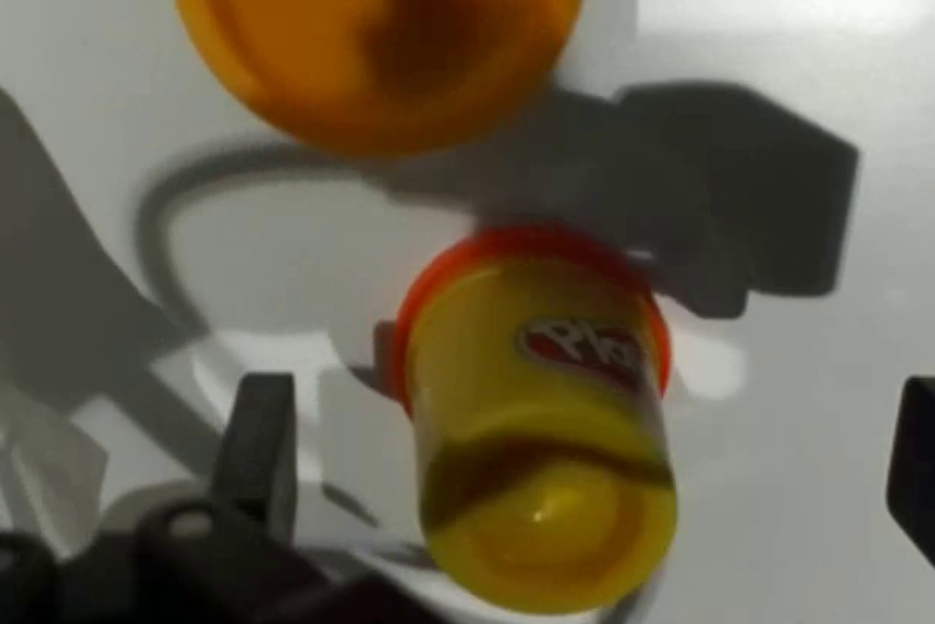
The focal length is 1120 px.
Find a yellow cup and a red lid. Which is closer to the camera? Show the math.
Yellow cup: pixel (545, 437), depth ≈ 16.2 cm
Red lid: pixel (533, 249), depth ≈ 20.3 cm
Compare the depths: 16.2 < 20.3
Answer: yellow cup
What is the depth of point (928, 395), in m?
0.149
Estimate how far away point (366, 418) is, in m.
0.228
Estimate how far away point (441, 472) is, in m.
0.165
